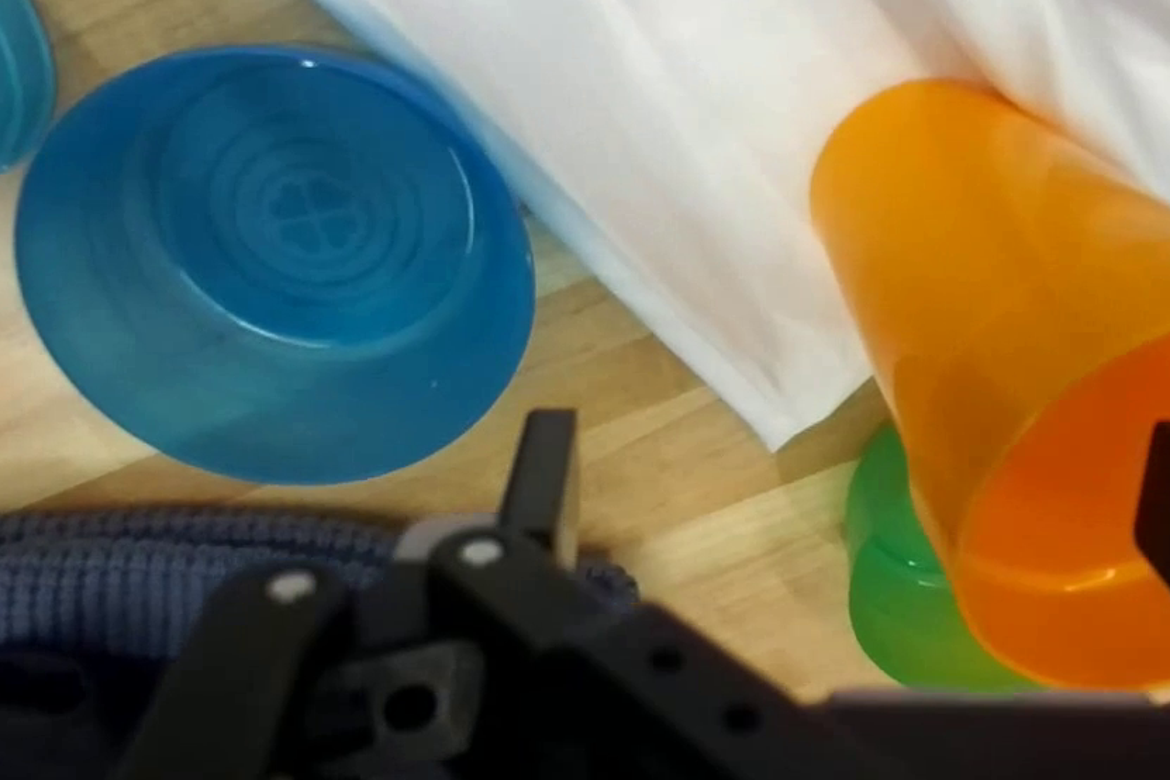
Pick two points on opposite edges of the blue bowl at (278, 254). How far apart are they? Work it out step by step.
Real size ≈ 11.8 cm
Edges: (19, 265), (531, 265)
Apparent size = 531 - 19 = 512 px
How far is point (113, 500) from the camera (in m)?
0.325
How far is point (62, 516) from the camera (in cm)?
32.0
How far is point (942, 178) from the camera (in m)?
0.232
